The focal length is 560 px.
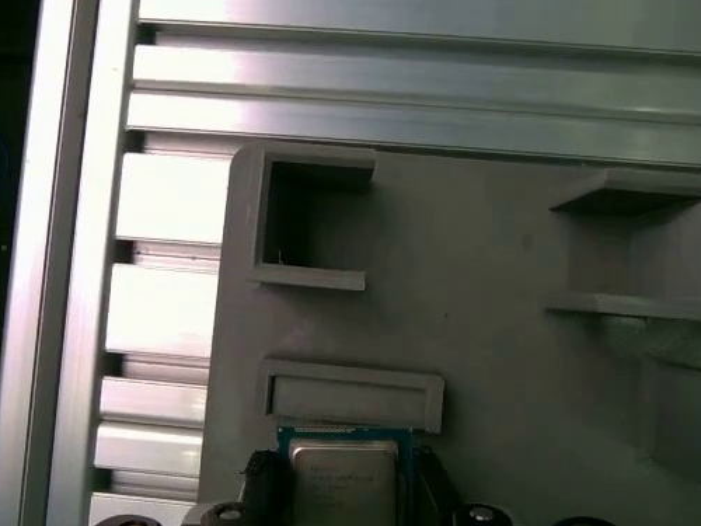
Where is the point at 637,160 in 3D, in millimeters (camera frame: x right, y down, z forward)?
(99, -35, 197)

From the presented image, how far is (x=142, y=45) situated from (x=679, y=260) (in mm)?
190

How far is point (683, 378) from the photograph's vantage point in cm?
17.1

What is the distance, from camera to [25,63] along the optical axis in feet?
3.481

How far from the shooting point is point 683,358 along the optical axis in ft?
0.617

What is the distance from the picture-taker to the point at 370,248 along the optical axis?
0.615 ft

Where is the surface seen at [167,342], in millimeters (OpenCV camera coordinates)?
(-64, 28, 192)

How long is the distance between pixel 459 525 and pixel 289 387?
78 mm

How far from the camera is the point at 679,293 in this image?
160 mm

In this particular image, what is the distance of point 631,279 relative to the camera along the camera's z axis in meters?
0.185

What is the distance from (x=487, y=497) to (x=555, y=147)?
0.394 ft

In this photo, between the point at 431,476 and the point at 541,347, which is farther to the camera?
the point at 541,347

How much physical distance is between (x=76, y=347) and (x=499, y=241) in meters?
0.151

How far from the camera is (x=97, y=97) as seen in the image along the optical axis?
0.195 m

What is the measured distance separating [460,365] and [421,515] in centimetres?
6.1

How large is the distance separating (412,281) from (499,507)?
3.08 inches

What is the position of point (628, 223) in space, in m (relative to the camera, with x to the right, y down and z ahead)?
(0.091, -0.013, 0.187)

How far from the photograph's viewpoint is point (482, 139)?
0.197m

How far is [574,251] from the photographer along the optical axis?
0.189 m

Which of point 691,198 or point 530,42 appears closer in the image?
point 691,198
